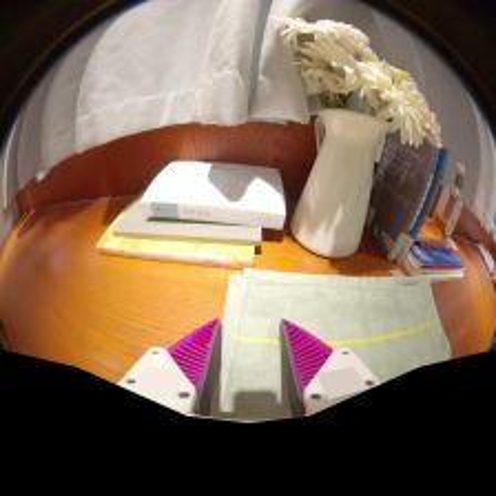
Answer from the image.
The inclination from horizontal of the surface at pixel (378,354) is 1°.
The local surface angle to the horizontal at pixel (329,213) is 76°.
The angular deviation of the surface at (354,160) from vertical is 7°.
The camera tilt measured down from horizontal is 43°.
